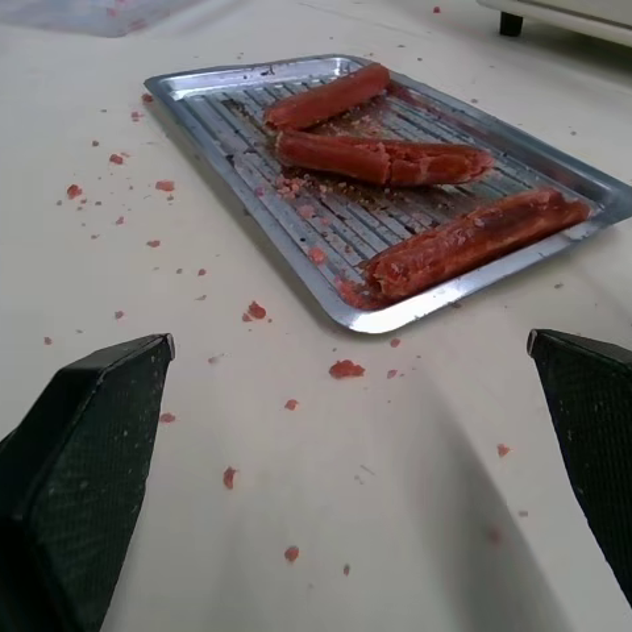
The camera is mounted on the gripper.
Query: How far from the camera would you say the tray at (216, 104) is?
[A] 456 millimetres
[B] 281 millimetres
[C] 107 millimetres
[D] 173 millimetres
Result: [B] 281 millimetres
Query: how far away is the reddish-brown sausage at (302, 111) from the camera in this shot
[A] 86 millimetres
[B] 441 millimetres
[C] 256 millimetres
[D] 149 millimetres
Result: [C] 256 millimetres
